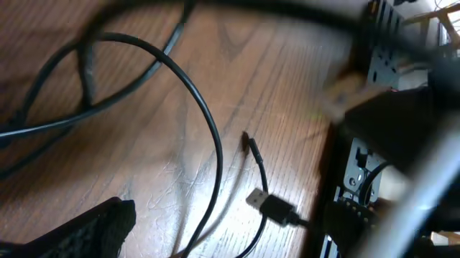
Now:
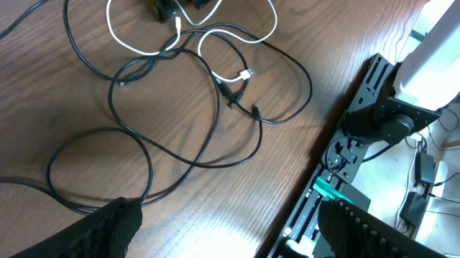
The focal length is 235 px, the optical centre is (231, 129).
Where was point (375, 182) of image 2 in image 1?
hidden
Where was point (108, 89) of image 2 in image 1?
out of view
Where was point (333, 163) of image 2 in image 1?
[357, 182]
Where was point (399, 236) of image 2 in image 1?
on the gripper
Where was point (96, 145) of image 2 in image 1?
out of view
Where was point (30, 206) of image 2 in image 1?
out of view
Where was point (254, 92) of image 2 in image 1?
[231, 92]
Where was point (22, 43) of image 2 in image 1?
out of view
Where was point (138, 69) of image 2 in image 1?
out of view
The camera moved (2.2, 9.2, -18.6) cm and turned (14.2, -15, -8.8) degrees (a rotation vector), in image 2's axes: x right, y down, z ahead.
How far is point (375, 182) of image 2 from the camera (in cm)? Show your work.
Same point in image 1: hidden, so can't triangulate
Depth by eye ≈ 149.6 cm
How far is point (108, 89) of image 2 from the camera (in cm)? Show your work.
Same point in image 1: out of view, so can't triangulate
Depth by eye ≈ 34.6 cm
